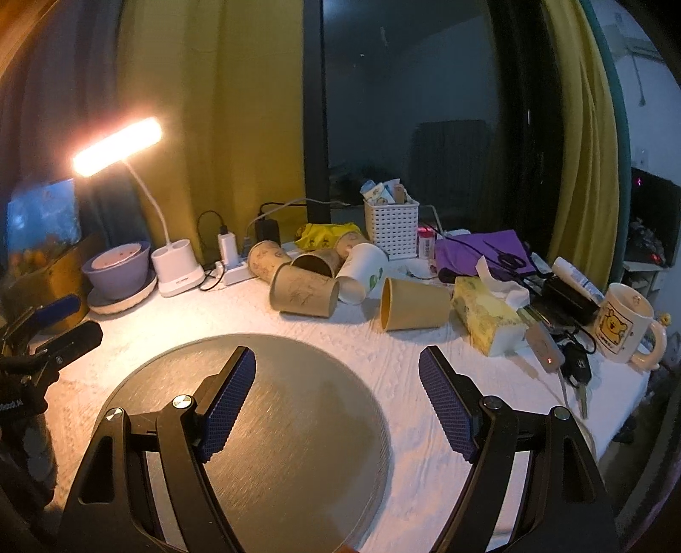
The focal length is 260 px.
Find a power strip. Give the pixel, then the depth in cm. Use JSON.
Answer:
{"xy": [232, 263], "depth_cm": 47.7}

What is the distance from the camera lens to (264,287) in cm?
45.8

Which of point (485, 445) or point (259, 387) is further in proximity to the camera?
point (259, 387)

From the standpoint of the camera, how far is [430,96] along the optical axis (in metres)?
0.691

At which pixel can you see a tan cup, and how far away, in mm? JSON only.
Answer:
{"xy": [413, 303], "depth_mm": 300}

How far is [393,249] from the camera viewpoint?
52.3cm

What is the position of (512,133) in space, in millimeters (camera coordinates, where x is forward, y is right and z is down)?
(762, 705, -591)

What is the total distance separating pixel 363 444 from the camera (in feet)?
0.619

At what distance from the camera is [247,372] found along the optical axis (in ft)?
0.341

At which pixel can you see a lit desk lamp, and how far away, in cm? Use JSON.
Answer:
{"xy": [170, 272], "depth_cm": 45.2}

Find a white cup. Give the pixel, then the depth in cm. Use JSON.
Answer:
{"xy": [362, 272], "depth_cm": 37.7}

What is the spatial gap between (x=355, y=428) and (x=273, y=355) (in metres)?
0.134

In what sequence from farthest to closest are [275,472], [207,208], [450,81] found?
[450,81]
[207,208]
[275,472]

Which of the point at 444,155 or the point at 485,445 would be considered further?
the point at 444,155

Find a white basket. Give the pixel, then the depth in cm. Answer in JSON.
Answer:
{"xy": [391, 229], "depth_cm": 50.2}

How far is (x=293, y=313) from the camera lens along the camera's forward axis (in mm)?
379

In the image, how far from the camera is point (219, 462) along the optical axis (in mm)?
166

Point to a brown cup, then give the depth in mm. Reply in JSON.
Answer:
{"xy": [304, 291], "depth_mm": 343}

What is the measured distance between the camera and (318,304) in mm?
345

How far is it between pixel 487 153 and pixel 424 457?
1134 millimetres

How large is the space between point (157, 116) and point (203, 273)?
1.079 ft

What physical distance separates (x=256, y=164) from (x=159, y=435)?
491 millimetres

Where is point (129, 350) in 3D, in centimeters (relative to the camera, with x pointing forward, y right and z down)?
(28.5, -30.3, 10.3)
